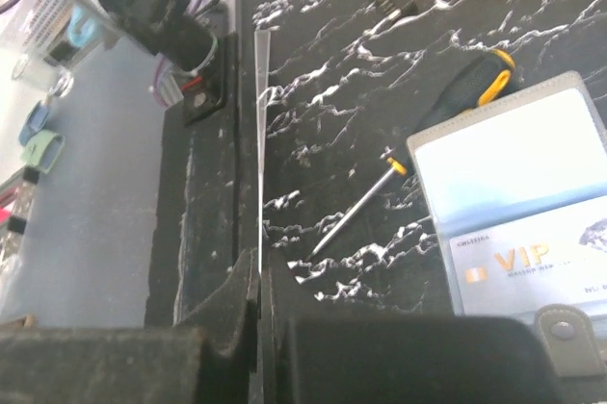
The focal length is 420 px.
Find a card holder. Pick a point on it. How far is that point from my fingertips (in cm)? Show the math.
Where the fingertips would meet: at (262, 257), depth ≈ 14.9 cm
Card holder: at (557, 262), depth ≈ 21.6 cm
Ahead = object depth - fingertip depth = 21.6 - 14.9 = 6.7 cm
Right of the fingertips ≈ 15.3 cm
Down from the fingertips ≈ 1.1 cm
Total distance = √(ahead² + right² + down²) = √(6.7² + 15.3² + 1.1²) = 16.7 cm
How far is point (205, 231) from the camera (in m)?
0.433
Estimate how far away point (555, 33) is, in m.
0.282
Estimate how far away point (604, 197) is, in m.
0.218
